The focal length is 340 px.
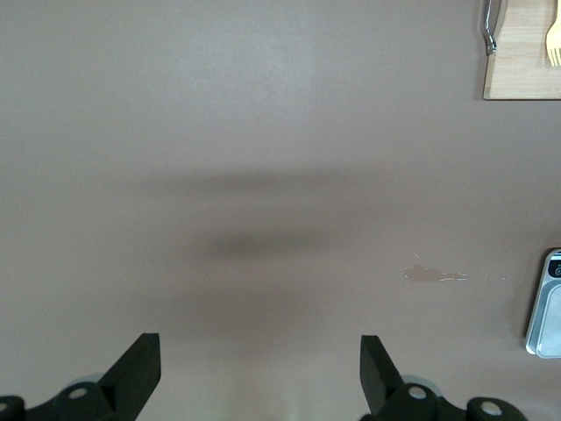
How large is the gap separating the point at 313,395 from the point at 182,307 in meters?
0.30

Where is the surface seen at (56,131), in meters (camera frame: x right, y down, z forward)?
(-0.316, -0.116, 0.470)

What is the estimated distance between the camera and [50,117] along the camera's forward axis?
464 millimetres

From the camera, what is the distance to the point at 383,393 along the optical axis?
0.12 metres

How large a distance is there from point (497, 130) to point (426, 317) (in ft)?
1.07

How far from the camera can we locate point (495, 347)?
62.2 centimetres

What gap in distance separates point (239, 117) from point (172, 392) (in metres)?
0.50

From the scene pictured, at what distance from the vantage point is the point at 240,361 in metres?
0.60

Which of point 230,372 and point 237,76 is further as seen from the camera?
point 230,372

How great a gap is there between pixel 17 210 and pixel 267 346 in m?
0.45

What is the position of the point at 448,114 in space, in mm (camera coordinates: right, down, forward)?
(242, -146, 494)

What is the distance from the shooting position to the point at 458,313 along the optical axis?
1.953ft

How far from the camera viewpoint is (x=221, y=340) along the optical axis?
1.914 feet

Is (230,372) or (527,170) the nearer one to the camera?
(527,170)

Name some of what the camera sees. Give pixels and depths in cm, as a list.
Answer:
- scale [545, 304]: 56.5 cm
- small stain [430, 274]: 56.9 cm

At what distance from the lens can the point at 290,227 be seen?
1.742ft

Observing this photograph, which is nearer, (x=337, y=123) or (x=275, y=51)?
(x=275, y=51)

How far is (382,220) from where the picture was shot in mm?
536
